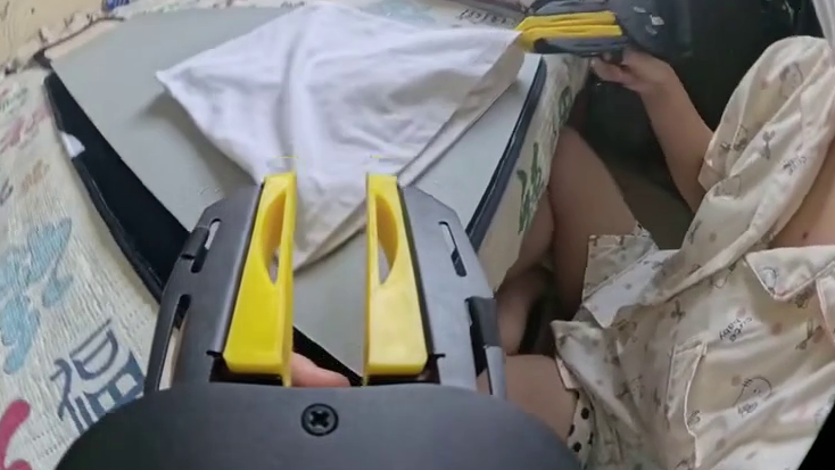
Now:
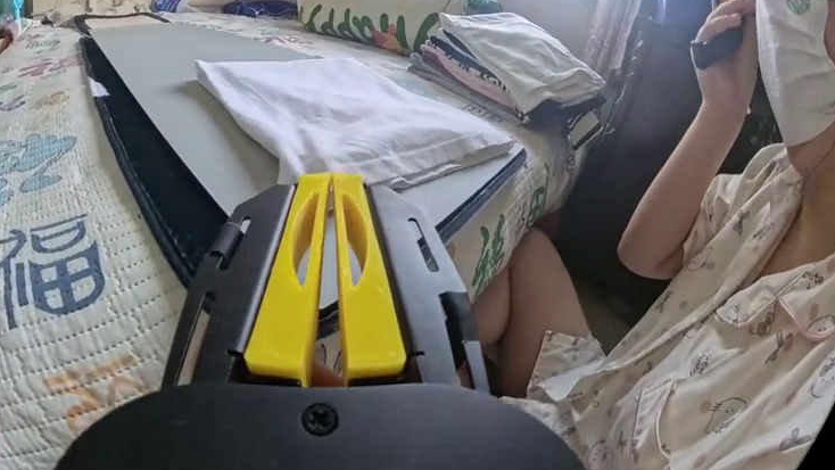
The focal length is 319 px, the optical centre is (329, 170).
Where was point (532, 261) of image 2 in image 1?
[567, 165]
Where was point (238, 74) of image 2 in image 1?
[202, 73]
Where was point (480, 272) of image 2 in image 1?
[525, 216]
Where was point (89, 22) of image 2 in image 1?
[48, 53]
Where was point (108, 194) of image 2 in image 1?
[122, 284]
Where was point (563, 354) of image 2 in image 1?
[611, 256]
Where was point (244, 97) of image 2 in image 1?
[214, 103]
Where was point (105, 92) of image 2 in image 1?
[80, 147]
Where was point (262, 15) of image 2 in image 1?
out of view
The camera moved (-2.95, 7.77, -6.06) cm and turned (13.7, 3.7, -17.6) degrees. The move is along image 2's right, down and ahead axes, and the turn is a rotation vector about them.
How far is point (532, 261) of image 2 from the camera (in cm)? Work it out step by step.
In image 1: (567, 165)
Lens distortion: too large to triangulate
Estimated depth ≈ 67.9 cm
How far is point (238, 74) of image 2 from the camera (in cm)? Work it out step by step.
In image 1: (202, 73)
Lens distortion: too large to triangulate
Estimated depth ≈ 57.3 cm
